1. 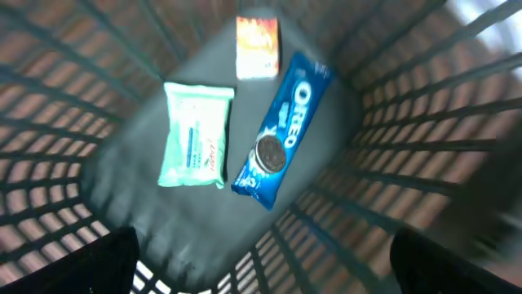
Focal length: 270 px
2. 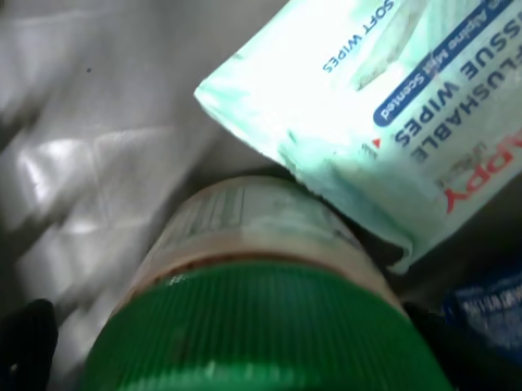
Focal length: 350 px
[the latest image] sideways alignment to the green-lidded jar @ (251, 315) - Right 0.005 meters
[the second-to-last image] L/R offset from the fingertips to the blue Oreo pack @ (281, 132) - Right 0.025 meters
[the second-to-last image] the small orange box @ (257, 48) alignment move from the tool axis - Left 0.008 meters, then up 0.036 meters
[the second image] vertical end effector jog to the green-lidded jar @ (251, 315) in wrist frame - Up 0.034 meters
